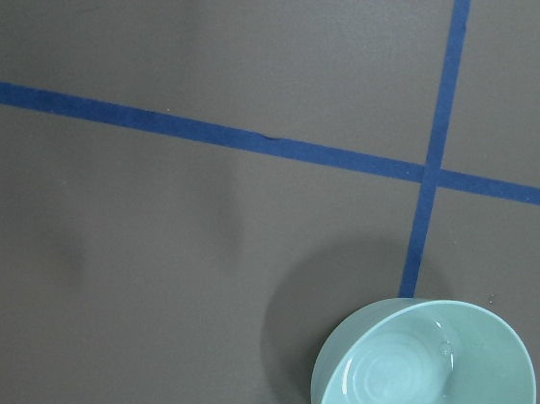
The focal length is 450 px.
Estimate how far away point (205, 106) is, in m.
0.224
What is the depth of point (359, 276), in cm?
25.3
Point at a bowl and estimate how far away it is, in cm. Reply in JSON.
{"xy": [421, 381], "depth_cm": 26.6}
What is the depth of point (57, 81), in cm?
21.0
